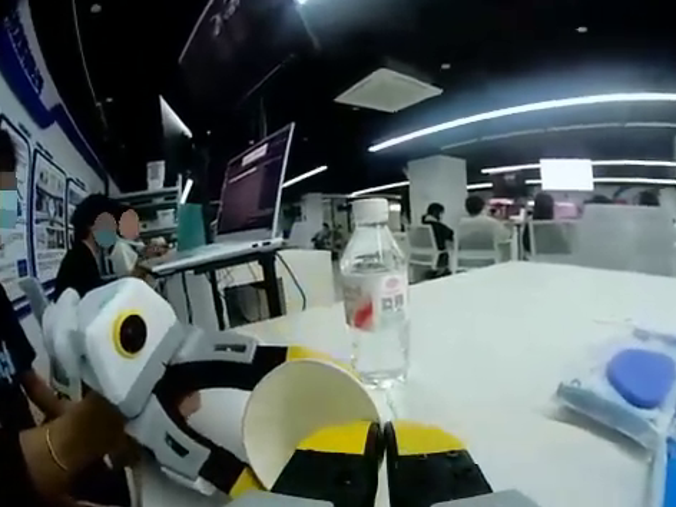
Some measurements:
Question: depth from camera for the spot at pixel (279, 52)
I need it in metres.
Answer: About 0.517 metres.

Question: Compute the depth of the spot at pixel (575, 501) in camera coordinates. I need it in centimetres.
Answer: 8.5 centimetres from the camera.

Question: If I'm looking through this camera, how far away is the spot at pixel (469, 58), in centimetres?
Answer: The depth is 251.2 centimetres.

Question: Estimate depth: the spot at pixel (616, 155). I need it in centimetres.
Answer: Close to 311.3 centimetres.

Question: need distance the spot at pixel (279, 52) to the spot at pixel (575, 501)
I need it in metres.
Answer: Close to 0.747 metres.

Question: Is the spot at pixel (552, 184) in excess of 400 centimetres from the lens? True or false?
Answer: False.

